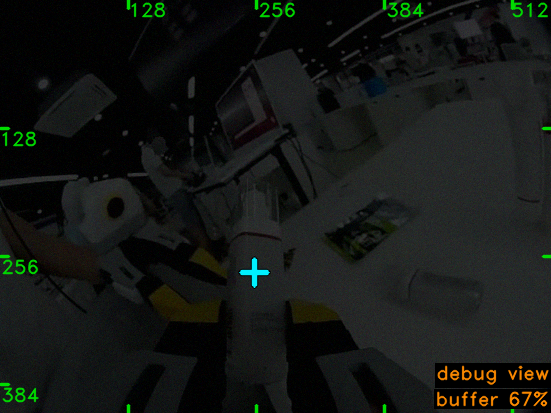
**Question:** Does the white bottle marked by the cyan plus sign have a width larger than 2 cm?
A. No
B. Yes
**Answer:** B

